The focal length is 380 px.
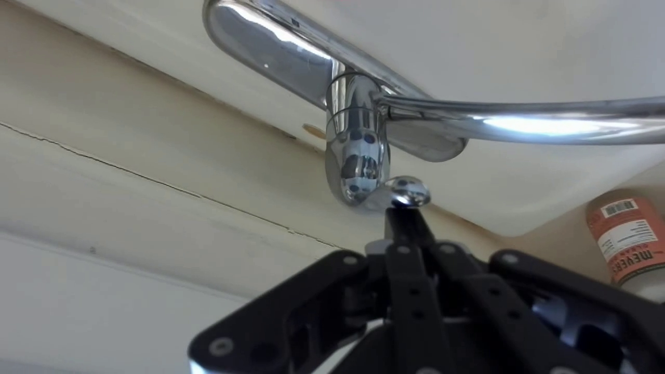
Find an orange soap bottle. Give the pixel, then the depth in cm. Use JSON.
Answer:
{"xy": [626, 236], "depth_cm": 40.6}

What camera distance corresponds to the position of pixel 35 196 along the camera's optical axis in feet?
0.848

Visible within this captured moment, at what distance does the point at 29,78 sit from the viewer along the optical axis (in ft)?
0.930

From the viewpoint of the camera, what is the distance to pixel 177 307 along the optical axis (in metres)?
0.267

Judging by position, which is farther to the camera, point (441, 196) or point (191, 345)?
point (441, 196)

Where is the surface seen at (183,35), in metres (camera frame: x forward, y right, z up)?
(0.299, -0.119, 0.121)

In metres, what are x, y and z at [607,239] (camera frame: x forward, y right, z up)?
(0.424, 0.303, -0.056)

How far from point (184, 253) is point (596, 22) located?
14.14 inches

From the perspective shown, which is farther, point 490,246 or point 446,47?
point 490,246

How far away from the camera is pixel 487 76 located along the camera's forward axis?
325 mm

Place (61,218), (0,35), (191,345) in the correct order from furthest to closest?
(0,35) → (61,218) → (191,345)

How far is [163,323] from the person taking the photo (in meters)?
0.254

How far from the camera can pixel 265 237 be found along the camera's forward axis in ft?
1.129

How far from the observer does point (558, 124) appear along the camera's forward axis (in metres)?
0.205

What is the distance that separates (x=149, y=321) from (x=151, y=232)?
0.225 ft

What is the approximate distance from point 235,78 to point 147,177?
0.110 metres

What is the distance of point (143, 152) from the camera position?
31.0 cm

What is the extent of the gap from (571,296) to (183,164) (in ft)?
0.977
